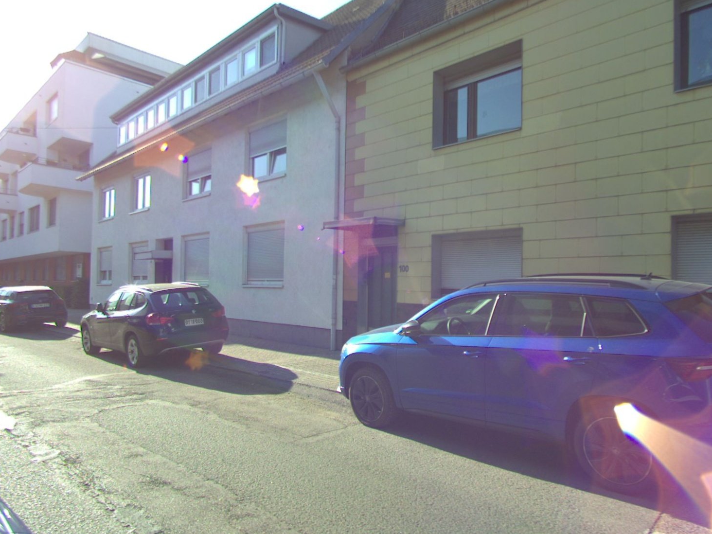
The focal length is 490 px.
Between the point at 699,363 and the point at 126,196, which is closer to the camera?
the point at 699,363

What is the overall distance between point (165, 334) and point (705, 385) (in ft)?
28.0

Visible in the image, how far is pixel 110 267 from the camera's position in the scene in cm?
2111

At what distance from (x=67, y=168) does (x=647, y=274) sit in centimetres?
3312

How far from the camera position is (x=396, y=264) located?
990 centimetres

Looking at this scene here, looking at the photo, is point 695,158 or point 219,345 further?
point 219,345

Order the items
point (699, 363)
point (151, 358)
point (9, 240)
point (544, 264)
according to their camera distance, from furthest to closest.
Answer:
point (9, 240), point (151, 358), point (544, 264), point (699, 363)

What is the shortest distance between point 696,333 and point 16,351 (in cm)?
1686

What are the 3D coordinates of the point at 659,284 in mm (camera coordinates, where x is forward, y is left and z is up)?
(6108, -3957, -228)

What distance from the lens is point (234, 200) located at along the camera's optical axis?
1401 centimetres

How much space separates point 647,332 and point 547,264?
3.77 m

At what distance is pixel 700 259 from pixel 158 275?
52.6 ft

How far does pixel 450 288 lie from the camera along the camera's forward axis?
8.83 metres

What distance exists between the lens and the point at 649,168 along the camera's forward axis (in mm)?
6220

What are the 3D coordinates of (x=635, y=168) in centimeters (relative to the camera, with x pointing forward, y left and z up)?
(635, -377, 129)

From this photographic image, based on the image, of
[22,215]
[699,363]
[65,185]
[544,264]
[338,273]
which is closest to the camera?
[699,363]

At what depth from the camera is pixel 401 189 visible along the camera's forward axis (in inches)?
371

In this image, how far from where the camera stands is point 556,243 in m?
7.11

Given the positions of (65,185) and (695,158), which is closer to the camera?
(695,158)

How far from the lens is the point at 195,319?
31.7 feet

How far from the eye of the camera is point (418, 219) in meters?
9.04

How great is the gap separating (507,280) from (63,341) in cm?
1574

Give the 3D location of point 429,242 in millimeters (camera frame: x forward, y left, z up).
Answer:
(8862, -1358, 439)
